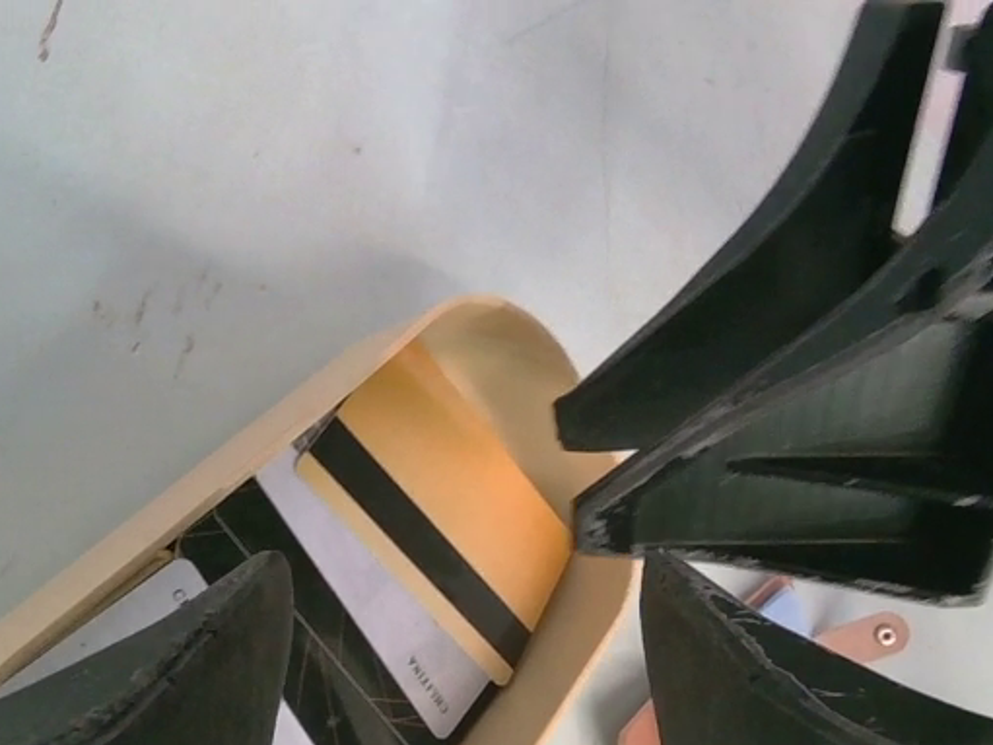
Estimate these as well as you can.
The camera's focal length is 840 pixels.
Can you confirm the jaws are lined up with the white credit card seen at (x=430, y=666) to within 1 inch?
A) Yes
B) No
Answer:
B
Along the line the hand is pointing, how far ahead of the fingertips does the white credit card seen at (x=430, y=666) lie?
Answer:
0.5 inches
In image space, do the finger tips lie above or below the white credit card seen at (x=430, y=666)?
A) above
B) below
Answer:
A
